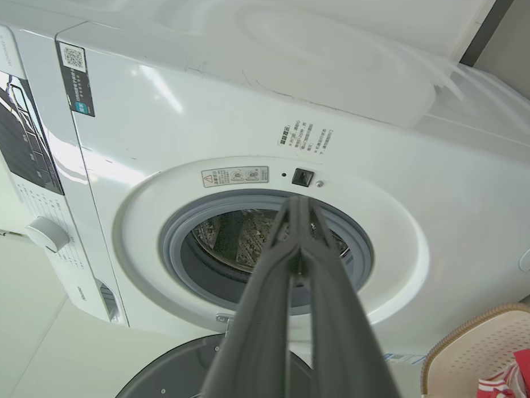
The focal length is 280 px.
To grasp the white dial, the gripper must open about 2.1 inches.
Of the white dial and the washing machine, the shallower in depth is the washing machine.
